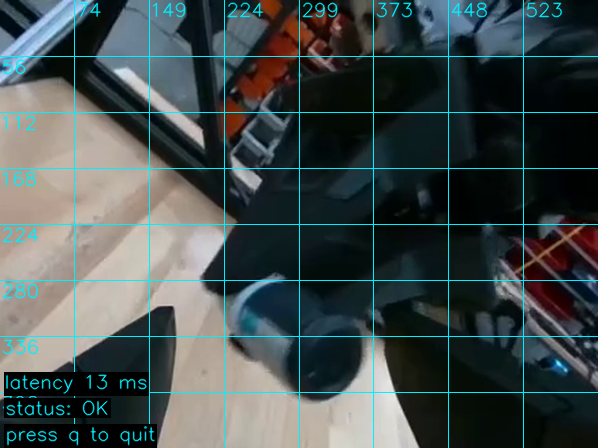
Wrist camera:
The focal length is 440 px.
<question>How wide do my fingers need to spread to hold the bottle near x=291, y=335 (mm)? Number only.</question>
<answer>17</answer>
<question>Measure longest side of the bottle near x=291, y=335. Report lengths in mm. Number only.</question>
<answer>30</answer>
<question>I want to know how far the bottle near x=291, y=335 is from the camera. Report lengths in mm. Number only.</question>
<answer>84</answer>
